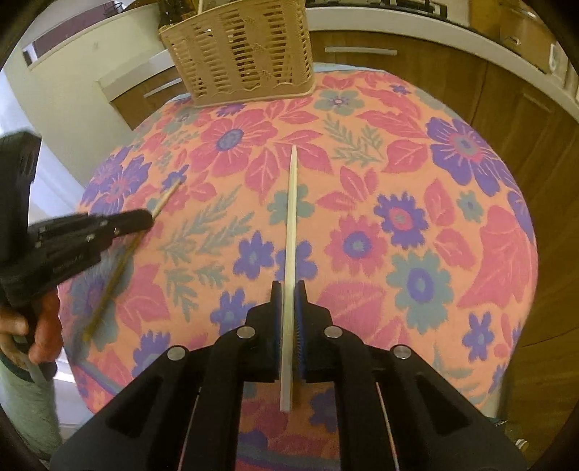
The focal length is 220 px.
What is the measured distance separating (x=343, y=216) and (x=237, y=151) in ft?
0.416

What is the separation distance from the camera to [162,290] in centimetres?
15.0

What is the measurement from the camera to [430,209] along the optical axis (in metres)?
0.143

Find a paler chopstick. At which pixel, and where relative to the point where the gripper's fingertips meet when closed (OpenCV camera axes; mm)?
[291, 202], offset (1, -61, 33)

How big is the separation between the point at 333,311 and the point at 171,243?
13.7 cm

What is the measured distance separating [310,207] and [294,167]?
4.1 centimetres

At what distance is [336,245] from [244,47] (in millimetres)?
246

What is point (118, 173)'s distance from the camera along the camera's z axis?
251 mm

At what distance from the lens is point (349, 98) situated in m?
0.227

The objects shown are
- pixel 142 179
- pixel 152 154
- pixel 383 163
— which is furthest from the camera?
pixel 152 154

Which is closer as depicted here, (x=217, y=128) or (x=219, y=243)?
(x=219, y=243)

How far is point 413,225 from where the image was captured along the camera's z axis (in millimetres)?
139

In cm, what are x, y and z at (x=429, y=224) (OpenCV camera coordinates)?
(10.2, -0.8, 13.7)

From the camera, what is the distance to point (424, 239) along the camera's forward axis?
13.3 cm

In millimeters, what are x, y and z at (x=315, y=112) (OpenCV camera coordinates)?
(30, -138, 221)

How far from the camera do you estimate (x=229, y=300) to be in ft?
0.454

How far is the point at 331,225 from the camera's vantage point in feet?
0.497

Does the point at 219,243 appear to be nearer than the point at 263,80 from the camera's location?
Yes
